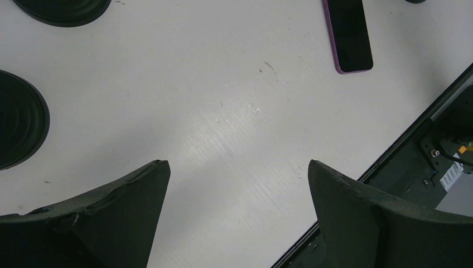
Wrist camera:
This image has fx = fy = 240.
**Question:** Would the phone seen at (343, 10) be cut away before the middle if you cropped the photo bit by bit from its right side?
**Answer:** yes

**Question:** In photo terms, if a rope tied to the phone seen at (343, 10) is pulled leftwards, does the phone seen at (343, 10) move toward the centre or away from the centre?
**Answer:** toward the centre

